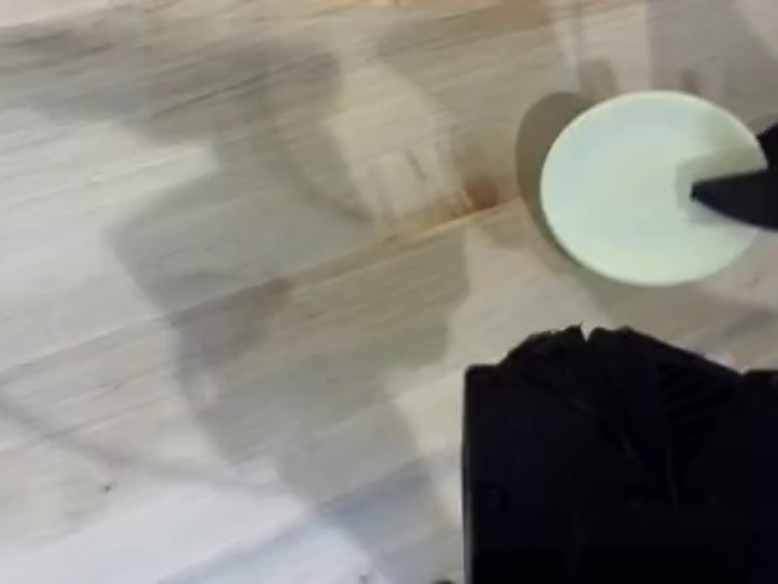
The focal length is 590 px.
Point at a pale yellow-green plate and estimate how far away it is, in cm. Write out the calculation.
Location: (655, 140)
Edge pixels: (654, 93), (654, 284)
Size in the image = 284 − 93 = 191 px
Actual size ≈ 9.5 cm
Depth = focal length × actual size / size in the image = 590 × 9.5 / 191 = 29.3 cm
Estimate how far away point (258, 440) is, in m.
0.329
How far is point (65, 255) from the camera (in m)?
0.273
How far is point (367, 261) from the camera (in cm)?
33.0
